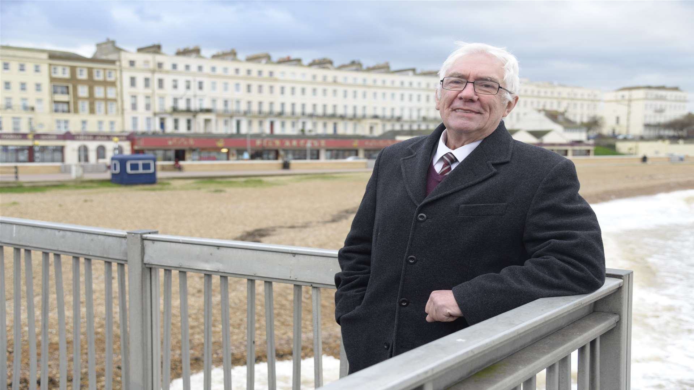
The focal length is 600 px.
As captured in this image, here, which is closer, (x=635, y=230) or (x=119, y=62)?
(x=635, y=230)

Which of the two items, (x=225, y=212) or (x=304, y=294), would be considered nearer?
(x=304, y=294)

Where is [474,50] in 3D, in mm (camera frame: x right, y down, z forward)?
(404, -459, 1906)

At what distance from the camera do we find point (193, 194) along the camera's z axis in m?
21.7

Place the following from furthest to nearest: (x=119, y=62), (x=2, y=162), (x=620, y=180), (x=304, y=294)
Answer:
(x=119, y=62) > (x=2, y=162) > (x=620, y=180) > (x=304, y=294)

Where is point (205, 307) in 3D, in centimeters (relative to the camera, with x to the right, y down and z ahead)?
(-58, 46, 247)

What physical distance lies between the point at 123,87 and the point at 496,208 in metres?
67.2

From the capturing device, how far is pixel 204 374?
8.45 feet

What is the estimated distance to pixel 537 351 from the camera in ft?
4.88

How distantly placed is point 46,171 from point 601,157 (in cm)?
4615

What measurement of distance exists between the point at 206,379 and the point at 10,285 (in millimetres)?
7160

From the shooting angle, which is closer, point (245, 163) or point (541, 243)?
point (541, 243)

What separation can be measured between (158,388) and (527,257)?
1740 millimetres

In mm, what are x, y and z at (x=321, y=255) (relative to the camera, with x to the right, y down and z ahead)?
(-99, 234, 2336)

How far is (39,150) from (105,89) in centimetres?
1074

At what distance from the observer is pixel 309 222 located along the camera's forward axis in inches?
611

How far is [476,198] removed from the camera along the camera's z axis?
5.81ft

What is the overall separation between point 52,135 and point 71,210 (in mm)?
43214

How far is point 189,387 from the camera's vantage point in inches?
98.3

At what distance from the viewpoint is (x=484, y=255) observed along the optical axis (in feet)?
5.86

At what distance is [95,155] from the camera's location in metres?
56.9

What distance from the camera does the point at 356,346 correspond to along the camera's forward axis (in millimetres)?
2010

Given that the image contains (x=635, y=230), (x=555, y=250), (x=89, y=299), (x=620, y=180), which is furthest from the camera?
(x=620, y=180)
